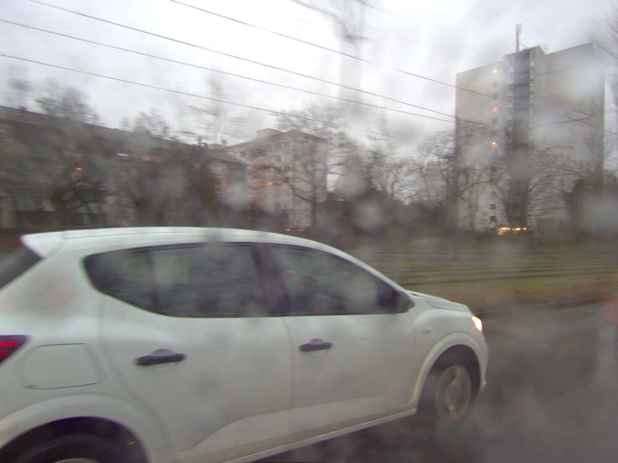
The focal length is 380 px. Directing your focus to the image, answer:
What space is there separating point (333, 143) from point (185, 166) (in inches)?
1079

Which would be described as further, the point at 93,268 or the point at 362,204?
the point at 362,204

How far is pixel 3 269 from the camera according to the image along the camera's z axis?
1626 millimetres

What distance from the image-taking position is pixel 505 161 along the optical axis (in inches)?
1025

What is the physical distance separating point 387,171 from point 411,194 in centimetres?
2444

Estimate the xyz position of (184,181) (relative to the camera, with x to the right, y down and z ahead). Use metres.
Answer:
(-10.79, -4.20, 32.41)

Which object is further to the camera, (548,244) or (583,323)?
(548,244)

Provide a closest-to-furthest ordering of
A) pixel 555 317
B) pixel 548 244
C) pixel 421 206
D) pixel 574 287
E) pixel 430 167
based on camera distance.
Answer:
pixel 555 317 → pixel 574 287 → pixel 421 206 → pixel 548 244 → pixel 430 167

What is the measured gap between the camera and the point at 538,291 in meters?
8.85

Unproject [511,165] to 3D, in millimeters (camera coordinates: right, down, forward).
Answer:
(13236, -4189, 25782)

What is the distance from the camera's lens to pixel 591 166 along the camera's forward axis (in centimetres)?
3179

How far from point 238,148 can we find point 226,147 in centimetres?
63

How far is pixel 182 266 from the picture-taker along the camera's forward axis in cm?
216

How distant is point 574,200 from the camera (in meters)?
57.6

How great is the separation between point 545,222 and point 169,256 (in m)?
51.6

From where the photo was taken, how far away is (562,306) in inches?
330

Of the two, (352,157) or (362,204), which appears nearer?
(352,157)

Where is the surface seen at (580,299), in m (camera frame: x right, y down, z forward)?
(6.23, 1.50, 9.09)

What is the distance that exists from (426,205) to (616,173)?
29.3 metres

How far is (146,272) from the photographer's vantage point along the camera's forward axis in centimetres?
200

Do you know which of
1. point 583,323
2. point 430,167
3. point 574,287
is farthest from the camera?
point 430,167

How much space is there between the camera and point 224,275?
7.23 ft

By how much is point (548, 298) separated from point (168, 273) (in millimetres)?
8884
